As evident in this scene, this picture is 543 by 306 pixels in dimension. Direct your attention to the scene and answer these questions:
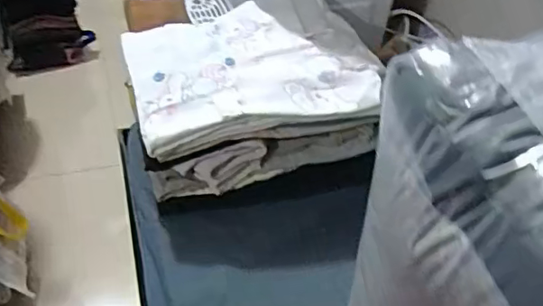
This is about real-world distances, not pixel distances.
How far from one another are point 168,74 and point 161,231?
0.21 metres

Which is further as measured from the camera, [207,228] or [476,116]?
[207,228]

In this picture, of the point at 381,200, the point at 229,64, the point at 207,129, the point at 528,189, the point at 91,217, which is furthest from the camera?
the point at 91,217

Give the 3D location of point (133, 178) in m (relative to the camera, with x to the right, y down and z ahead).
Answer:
(-0.206, 0.037, 0.863)

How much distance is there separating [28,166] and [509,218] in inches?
67.40

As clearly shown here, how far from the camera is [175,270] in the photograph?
717 mm

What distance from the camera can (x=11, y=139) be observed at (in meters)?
1.76

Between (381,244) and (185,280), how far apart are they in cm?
35.8

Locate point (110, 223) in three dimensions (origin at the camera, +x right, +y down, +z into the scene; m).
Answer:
(-0.514, 0.224, 1.854)

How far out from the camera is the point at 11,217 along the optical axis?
145.5cm

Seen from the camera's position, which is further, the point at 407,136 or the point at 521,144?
the point at 407,136

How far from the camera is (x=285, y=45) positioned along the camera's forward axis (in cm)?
80.9

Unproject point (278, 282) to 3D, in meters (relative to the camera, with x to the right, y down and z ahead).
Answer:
(0.008, 0.157, 0.707)

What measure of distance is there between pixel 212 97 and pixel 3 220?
3.032 feet

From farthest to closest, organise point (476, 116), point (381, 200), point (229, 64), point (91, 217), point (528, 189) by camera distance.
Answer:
point (91, 217), point (229, 64), point (381, 200), point (476, 116), point (528, 189)

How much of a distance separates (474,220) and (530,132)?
0.06 metres

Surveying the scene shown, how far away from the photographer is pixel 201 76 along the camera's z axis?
2.467 ft

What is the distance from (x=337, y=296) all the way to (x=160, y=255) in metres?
0.23

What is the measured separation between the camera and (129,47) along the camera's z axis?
0.82m

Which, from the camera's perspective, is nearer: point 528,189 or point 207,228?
point 528,189

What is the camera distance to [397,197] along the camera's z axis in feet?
1.26

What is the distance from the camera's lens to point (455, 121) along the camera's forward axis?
35.5 cm

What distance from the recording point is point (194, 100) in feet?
2.38
